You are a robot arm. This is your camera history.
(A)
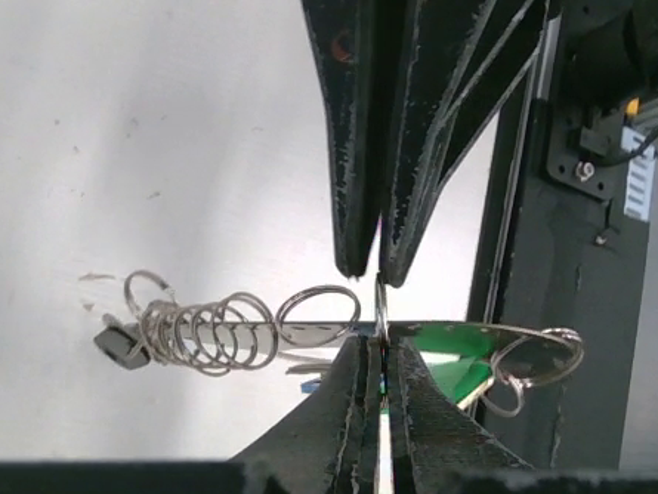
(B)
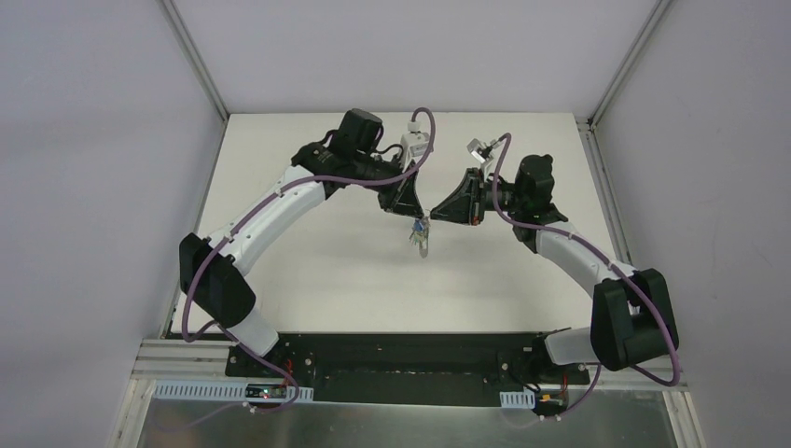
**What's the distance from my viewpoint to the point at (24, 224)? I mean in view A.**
35.2 cm

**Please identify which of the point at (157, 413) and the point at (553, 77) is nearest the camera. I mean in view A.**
The point at (157, 413)

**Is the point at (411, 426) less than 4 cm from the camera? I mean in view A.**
No

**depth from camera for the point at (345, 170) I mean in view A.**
14.6 cm

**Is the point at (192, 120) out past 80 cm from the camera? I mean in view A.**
No

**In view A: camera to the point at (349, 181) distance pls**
14.7 cm

